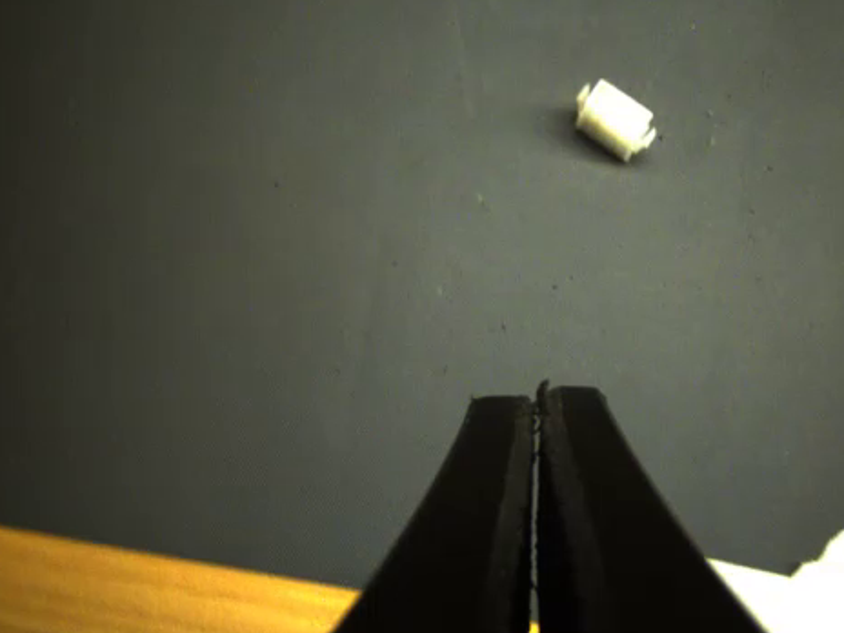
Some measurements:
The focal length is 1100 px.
> What's the real length of the white terminal near <612, 119>, longest dimension?
1) 43 mm 2) 14 mm 3) 24 mm
3
